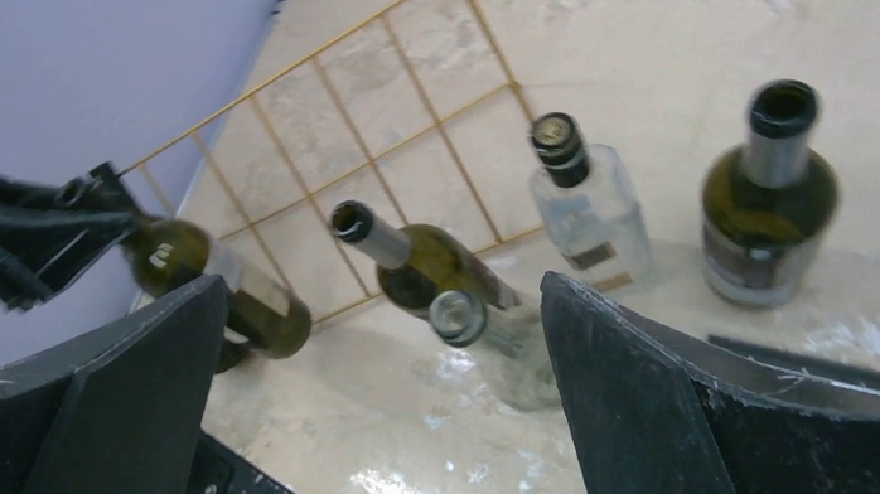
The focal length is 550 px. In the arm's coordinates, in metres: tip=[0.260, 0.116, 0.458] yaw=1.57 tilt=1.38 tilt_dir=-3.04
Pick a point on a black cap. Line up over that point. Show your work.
Black cap: at (786, 101)
Where the gripper would land: (626, 469)
Offset right in the image ~ 0.145 m
Offset up in the image ~ 0.128 m
Image right, in the arm's axes = (cos(yaw), sin(yaw)) = (cos(1.57), sin(1.57)) = (0.001, 1.000)
Image up, in the arm's axes = (-sin(yaw), cos(yaw)) = (-1.000, 0.001)
Move = offset right * image right + offset up * image up = 0.145 * (0.001, 1.000) + 0.128 * (-1.000, 0.001) = (-0.128, 0.145) m
New position = tip + move = (0.260, 0.116) + (-0.128, 0.145) = (0.132, 0.261) m
Distance to move = sqrt((-0.128)**2 + 0.145**2) = 0.193 m
Already lined up (within 0.02 m)? 0.193 >= 0.02, so no
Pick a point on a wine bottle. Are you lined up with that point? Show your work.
Wine bottle: at (425, 265)
Where the gripper would land: (626, 469)
Offset right in the image ~ -0.087 m
Offset up in the image ~ 0.129 m
Image right, in the arm's axes = (cos(yaw), sin(yaw)) = (cos(1.57), sin(1.57)) = (0.001, 1.000)
Image up, in the arm's axes = (-sin(yaw), cos(yaw)) = (-1.000, 0.001)
Move = offset right * image right + offset up * image up = -0.087 * (0.001, 1.000) + 0.129 * (-1.000, 0.001) = (-0.129, -0.087) m
New position = tip + move = (0.260, 0.116) + (-0.129, -0.087) = (0.131, 0.029) m
Distance to move = sqrt((-0.129)**2 + (-0.087)**2) = 0.156 m
Lined up (within 0.02 m)? 0.156 >= 0.02, so no
